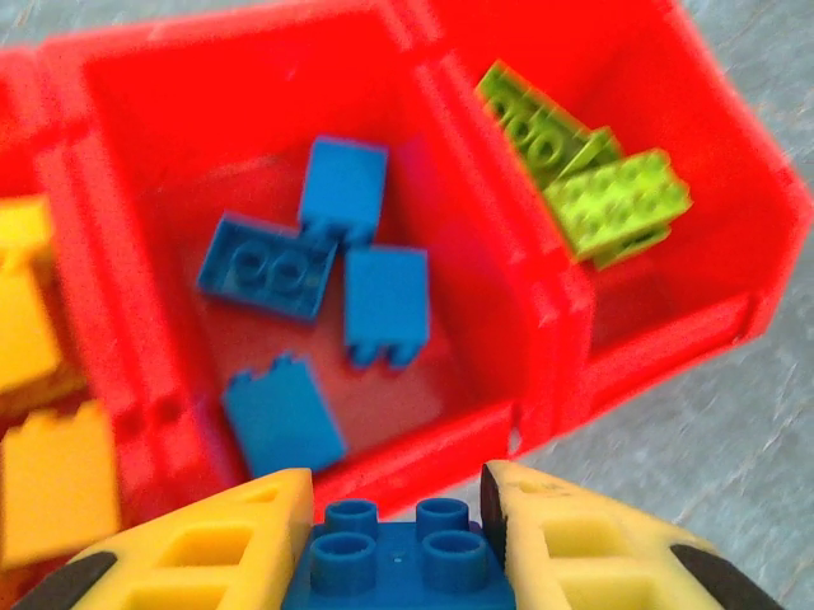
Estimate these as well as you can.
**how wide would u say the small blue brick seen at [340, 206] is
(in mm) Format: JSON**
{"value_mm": 31}

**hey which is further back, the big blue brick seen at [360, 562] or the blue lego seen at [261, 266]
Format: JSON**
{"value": "blue lego"}

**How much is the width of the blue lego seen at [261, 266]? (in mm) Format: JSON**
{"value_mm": 32}

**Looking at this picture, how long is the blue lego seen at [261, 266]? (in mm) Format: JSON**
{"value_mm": 49}

